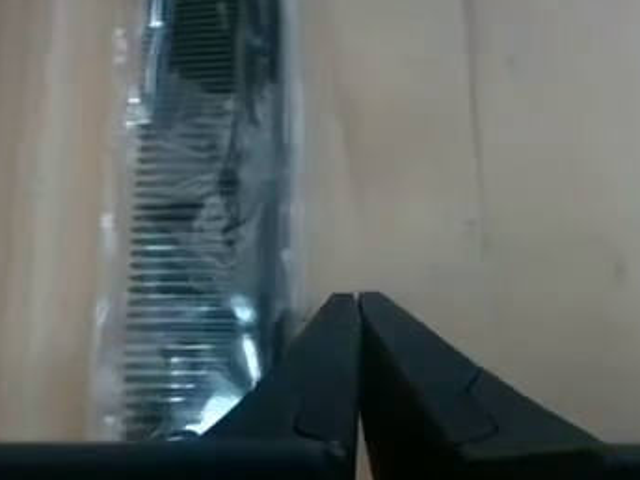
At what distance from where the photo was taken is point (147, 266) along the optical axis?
11.3 centimetres

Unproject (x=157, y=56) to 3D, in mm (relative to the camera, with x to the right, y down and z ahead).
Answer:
(-33, -37, 120)

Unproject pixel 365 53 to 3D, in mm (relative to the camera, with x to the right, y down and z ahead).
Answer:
(9, -38, 120)

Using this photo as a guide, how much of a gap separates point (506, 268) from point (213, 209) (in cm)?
5.6

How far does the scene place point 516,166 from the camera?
115 millimetres

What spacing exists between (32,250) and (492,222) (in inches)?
3.46

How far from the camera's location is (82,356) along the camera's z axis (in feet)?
0.365

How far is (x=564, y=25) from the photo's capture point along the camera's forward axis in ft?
0.391

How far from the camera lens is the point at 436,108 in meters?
0.117

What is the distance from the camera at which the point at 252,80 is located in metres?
0.118

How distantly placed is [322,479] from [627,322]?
9.2 cm

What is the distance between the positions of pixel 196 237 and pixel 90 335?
0.088 ft

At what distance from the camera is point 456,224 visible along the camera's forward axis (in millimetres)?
113

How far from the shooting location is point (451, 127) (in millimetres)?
116

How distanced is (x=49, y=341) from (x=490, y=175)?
0.089 metres

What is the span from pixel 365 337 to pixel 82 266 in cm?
5.9

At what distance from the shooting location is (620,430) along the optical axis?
0.105m

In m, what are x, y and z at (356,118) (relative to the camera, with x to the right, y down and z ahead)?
(0.007, -0.024, 0.118)
